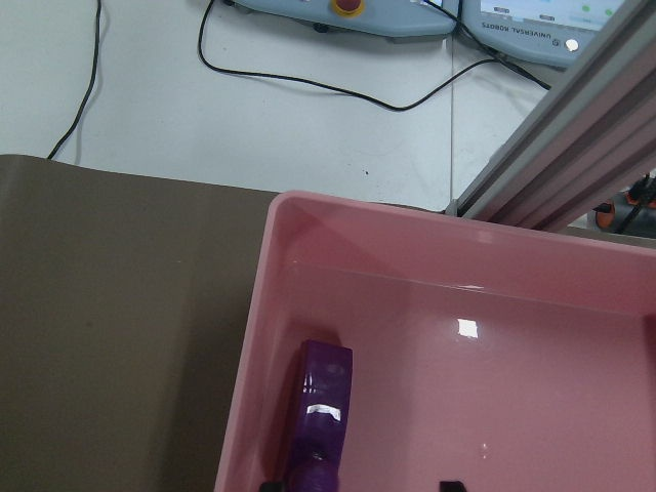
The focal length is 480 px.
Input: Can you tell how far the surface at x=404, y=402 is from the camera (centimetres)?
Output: 32
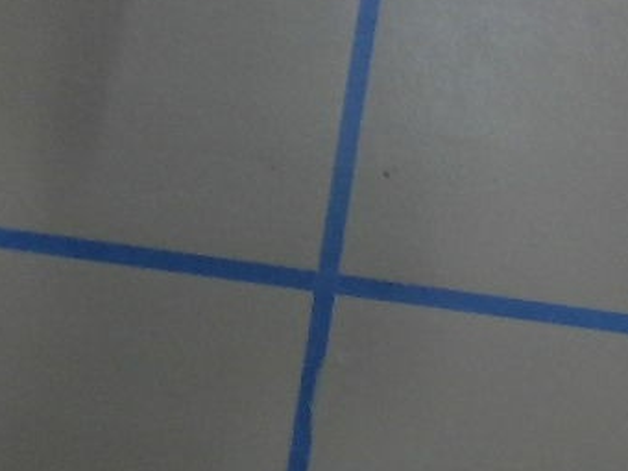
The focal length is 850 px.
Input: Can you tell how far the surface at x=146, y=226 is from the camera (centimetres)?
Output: 41
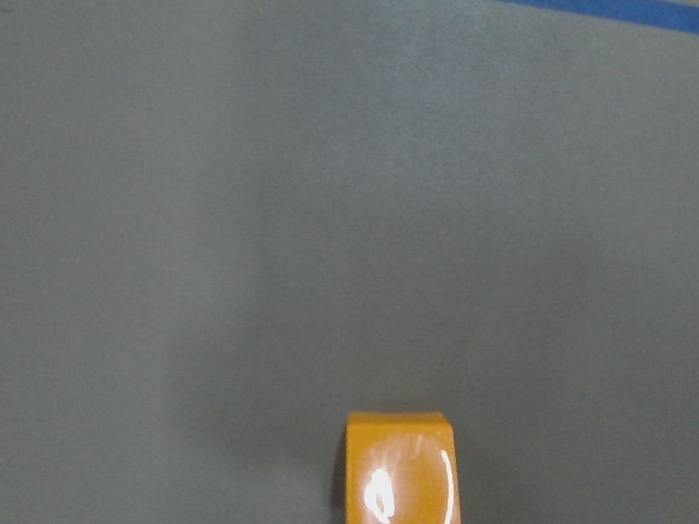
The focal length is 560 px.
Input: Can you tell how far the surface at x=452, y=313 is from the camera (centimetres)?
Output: 19
